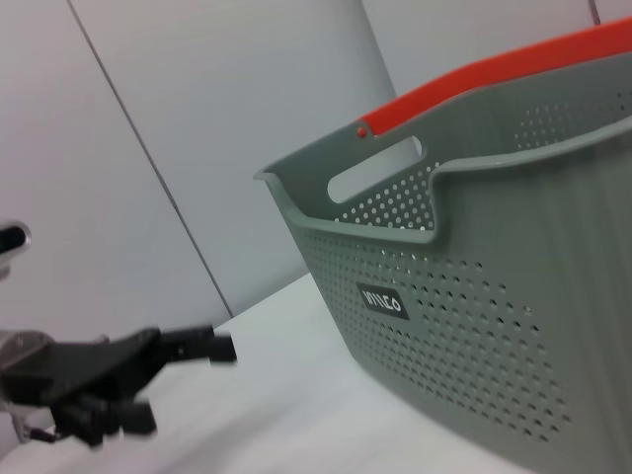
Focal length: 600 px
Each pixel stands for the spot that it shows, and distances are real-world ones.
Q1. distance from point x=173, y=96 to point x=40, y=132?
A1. 15.9 centimeters.

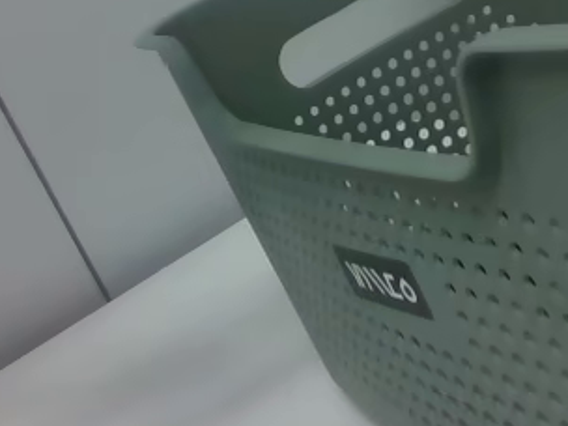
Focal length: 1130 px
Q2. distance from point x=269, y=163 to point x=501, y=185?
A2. 14.3 centimeters.

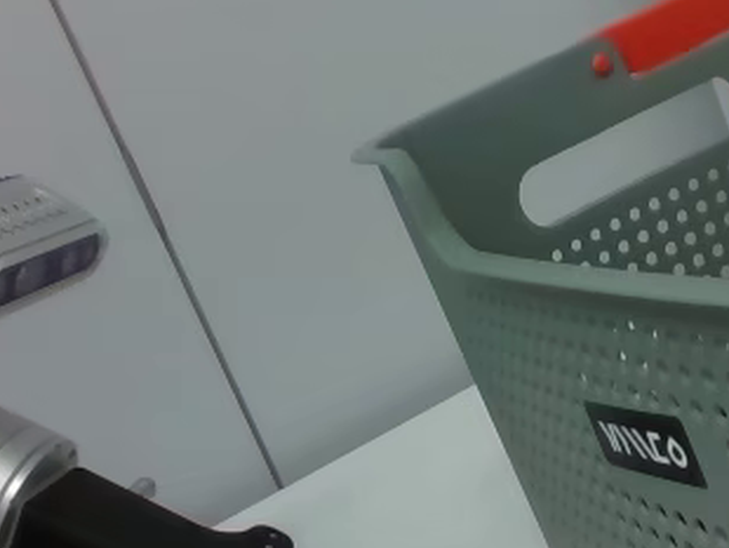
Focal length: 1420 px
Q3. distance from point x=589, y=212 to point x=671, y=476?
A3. 21.0 centimeters.

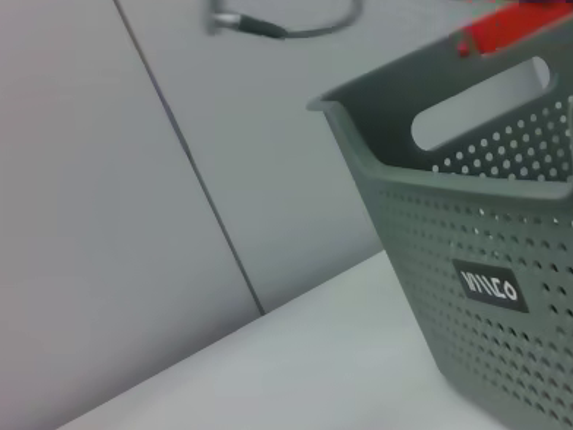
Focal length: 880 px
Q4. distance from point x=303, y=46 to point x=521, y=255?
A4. 50.6 centimeters.

